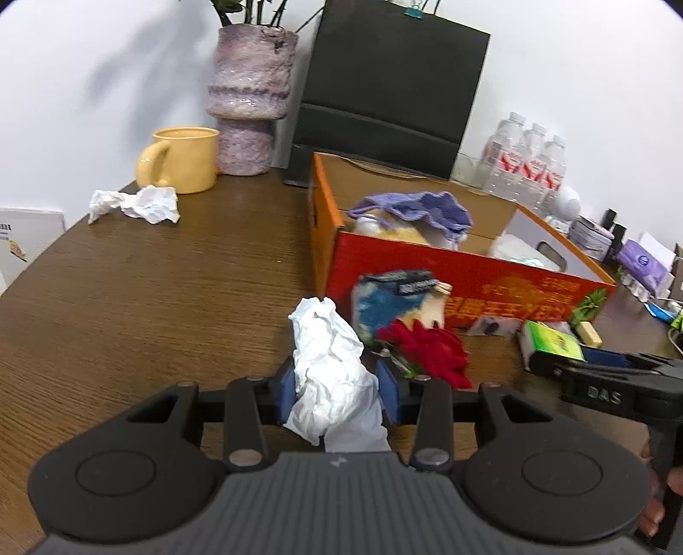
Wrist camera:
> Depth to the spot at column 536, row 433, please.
6.0 cm
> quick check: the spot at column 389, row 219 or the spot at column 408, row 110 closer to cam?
the spot at column 389, row 219
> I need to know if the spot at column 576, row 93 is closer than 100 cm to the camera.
yes
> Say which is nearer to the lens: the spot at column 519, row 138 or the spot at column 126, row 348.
the spot at column 126, row 348
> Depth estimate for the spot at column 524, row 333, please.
24.2 cm
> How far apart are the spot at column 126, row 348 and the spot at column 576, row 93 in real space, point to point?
87.1 cm
